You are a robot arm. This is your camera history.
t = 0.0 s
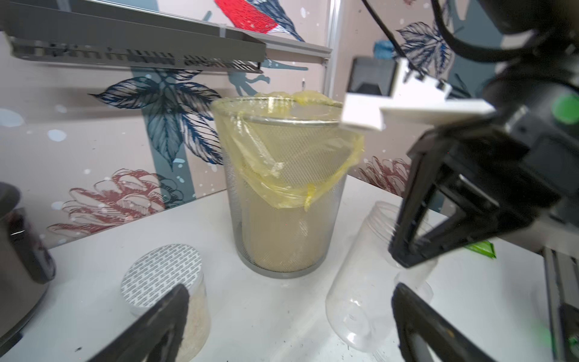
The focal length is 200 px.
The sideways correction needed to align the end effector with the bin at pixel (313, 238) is four centimetres to the right.
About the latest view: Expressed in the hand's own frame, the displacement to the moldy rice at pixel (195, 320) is twelve centimetres to the left, eighteen centimetres down and nine centimetres forward.
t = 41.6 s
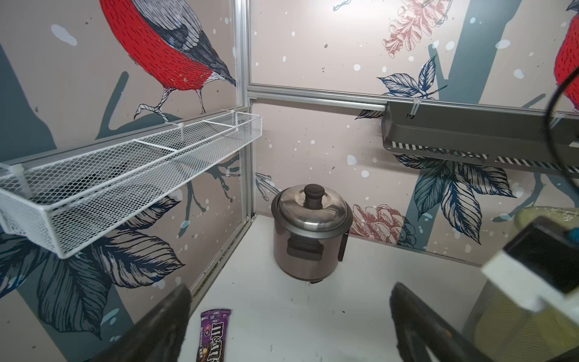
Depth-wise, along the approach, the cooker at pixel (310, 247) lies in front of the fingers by twenty-seven centimetres.
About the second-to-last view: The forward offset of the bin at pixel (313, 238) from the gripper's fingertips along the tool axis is twenty-one centimetres.
